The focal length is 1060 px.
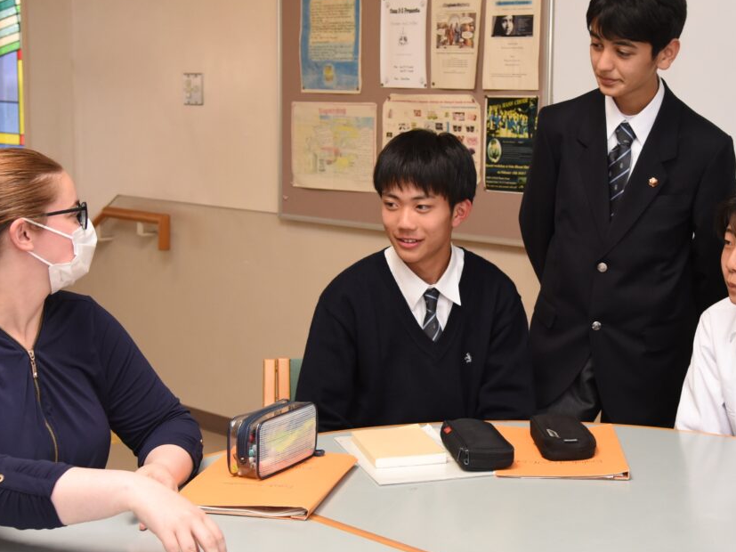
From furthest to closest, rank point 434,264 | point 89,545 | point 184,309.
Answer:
point 184,309, point 434,264, point 89,545

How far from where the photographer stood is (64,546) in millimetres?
1379

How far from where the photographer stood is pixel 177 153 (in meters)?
4.57

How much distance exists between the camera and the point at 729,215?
217 centimetres

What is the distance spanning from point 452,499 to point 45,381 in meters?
0.68

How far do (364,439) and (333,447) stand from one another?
0.20 feet

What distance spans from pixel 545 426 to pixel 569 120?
0.93 metres

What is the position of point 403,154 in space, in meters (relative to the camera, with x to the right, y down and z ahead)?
(0.07, -0.25, 2.20)

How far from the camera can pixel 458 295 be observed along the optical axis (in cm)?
215

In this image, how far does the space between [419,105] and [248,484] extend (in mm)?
2390

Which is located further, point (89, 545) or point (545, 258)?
point (545, 258)

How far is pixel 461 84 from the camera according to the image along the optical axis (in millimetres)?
3634

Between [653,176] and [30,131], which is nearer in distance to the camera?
[653,176]

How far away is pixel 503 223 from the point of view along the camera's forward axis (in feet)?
11.8

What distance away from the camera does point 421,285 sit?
215 centimetres

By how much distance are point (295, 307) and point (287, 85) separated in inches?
34.7

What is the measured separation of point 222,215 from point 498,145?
4.46ft

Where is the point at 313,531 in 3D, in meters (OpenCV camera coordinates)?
(-0.07, 0.35, 1.45)

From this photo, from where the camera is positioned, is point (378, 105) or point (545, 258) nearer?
point (545, 258)

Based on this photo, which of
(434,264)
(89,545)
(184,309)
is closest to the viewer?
(89,545)

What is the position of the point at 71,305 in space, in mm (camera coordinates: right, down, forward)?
(-510, 51, 1810)

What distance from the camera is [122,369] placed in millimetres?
1845

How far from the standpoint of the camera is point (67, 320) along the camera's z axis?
1785 millimetres
